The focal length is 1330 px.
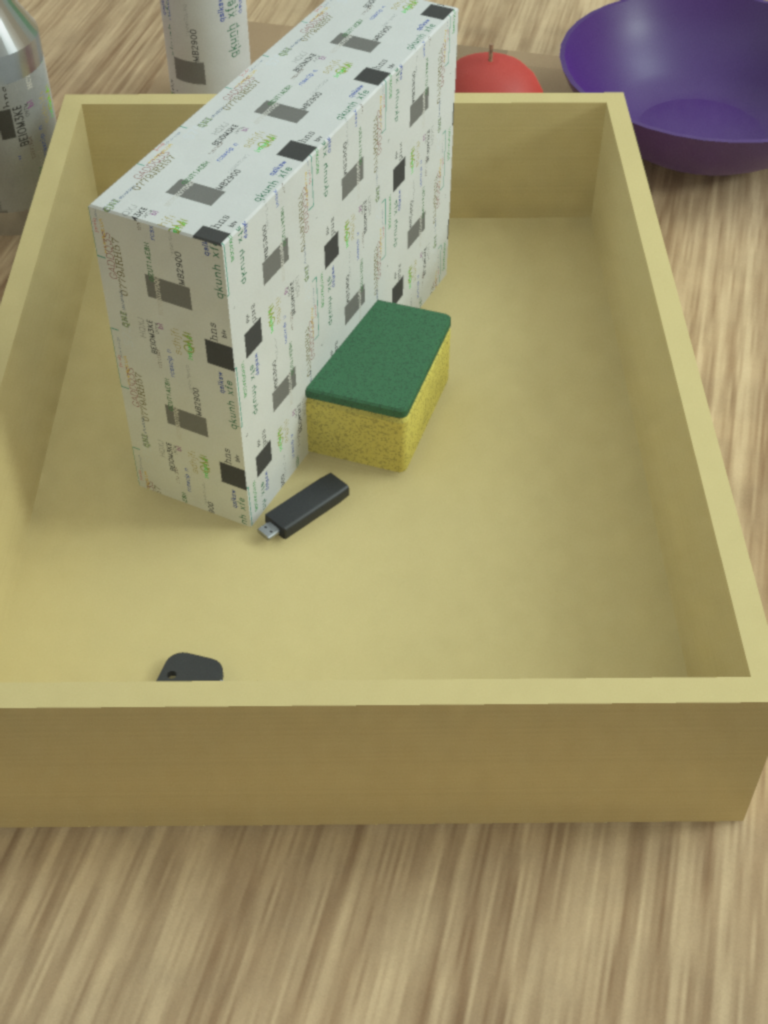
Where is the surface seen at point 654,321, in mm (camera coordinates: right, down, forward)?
(121, -85, 593)

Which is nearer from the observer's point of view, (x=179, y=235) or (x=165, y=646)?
(x=179, y=235)

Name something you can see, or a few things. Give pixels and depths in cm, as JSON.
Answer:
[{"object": "plug", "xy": [304, 507], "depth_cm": 58.9}]

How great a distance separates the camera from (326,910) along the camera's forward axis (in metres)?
0.468

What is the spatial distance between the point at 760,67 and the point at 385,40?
1.183 ft

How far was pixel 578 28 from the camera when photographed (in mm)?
822

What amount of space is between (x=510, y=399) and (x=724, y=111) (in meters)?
0.314

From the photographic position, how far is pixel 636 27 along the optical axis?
2.797ft

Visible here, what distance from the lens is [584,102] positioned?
0.708 m

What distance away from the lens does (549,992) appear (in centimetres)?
44.8

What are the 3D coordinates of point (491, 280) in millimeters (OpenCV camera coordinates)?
(58, -125, 718)

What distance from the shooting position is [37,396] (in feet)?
1.995

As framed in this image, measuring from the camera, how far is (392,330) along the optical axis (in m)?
0.624

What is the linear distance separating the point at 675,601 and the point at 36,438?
0.963 ft

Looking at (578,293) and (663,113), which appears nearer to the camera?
(578,293)

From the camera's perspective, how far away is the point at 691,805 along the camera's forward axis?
1.589 feet

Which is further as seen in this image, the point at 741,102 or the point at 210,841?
the point at 741,102

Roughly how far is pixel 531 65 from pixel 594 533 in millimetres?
431
